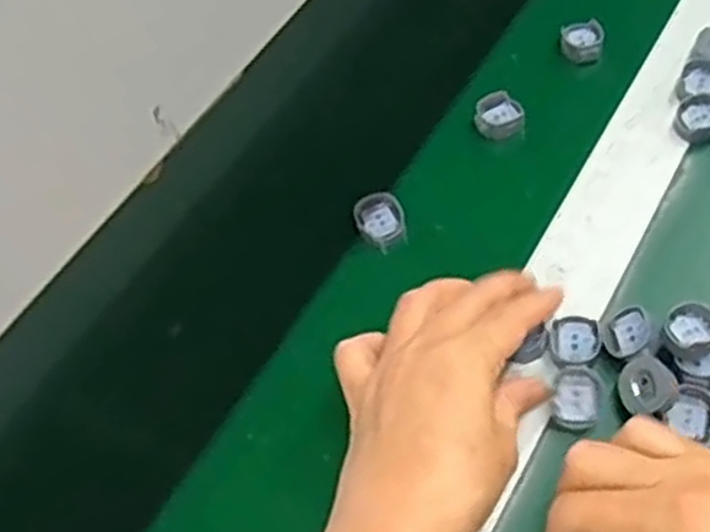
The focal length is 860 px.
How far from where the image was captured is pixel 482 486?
0.333 metres

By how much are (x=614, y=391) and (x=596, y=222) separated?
104mm

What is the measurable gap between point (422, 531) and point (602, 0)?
1.307 feet

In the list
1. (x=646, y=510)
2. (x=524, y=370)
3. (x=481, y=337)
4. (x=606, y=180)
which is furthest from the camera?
(x=606, y=180)

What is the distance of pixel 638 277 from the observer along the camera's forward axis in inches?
16.95

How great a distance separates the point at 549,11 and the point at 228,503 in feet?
1.196

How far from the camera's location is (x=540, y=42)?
54.9cm

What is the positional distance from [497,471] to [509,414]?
37 millimetres

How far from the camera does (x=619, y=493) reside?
31.3 centimetres

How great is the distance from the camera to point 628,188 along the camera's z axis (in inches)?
18.33

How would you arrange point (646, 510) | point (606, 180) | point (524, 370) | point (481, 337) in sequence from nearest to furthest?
point (646, 510) → point (481, 337) → point (524, 370) → point (606, 180)

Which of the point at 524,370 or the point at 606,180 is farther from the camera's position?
the point at 606,180

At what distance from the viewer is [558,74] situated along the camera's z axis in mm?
545

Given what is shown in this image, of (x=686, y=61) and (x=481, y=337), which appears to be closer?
(x=481, y=337)

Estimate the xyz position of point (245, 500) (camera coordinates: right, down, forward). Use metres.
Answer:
(-0.048, 0.108, 0.411)

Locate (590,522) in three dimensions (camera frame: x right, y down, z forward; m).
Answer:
(0.090, 0.098, 0.318)

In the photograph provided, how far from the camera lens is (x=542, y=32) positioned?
55.1 centimetres

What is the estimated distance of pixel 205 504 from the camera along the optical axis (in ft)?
1.357

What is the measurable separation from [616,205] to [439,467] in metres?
0.206

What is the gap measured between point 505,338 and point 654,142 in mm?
185

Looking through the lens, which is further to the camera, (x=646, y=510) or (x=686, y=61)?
(x=686, y=61)

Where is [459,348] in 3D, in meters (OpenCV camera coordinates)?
(0.043, 0.034, 0.353)

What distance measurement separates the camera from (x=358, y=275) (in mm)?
504
